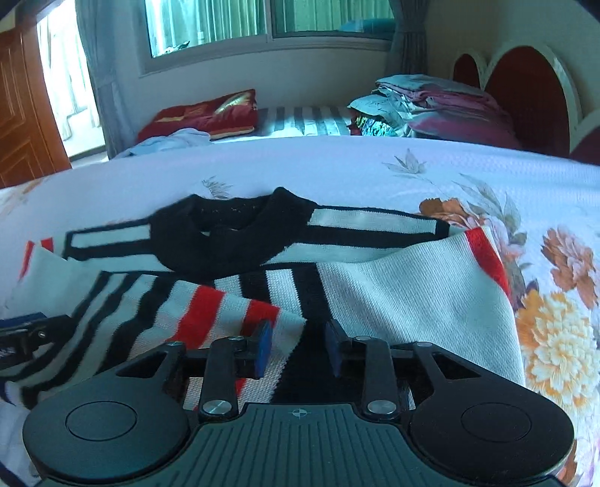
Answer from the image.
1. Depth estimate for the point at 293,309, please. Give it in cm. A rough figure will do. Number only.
18
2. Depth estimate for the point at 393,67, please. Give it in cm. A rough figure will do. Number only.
135
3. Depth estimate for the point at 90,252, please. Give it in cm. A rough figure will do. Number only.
24
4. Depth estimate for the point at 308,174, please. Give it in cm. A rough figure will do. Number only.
32
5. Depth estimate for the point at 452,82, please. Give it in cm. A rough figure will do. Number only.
83
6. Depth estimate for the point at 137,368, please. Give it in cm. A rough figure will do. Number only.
7
